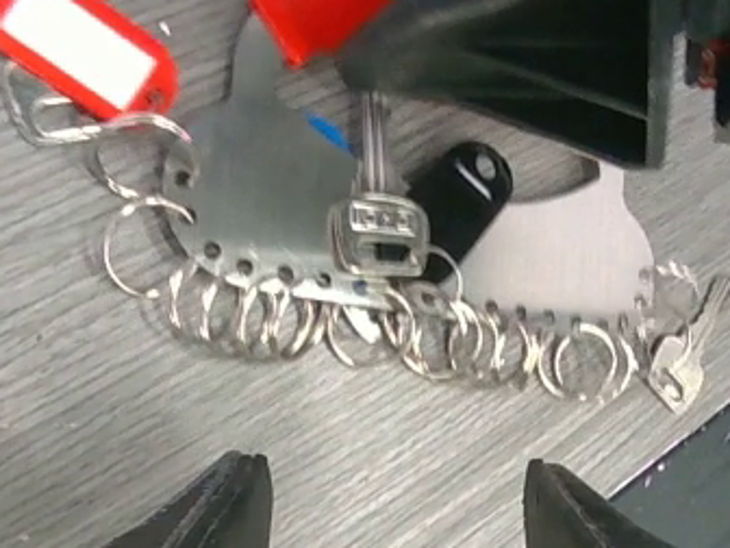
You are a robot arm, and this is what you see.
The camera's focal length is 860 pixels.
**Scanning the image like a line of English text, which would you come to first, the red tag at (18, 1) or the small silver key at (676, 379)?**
The red tag.

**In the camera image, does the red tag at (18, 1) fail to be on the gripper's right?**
Yes.

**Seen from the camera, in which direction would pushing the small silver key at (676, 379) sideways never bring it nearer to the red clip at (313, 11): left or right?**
Right.

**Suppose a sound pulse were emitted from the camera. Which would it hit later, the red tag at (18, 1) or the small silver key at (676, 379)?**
The small silver key.

